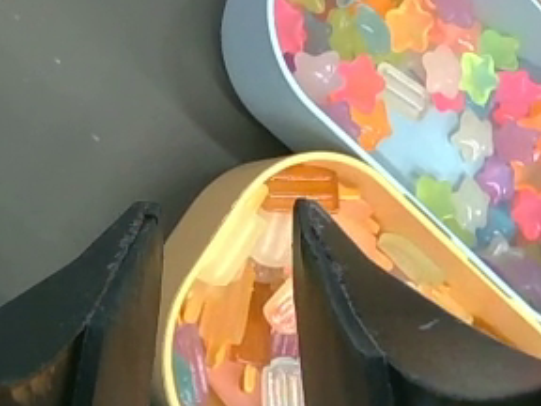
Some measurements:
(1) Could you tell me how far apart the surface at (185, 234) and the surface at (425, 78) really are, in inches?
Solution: Around 4.7 in, point to point.
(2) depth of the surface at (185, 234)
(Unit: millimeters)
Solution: About 231 mm from the camera.
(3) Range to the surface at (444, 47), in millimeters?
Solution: 290 mm.
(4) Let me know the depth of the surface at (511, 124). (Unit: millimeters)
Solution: That's 312 mm.
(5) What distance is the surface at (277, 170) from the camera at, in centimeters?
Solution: It's 22.3 cm away.
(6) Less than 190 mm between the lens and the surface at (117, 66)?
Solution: no
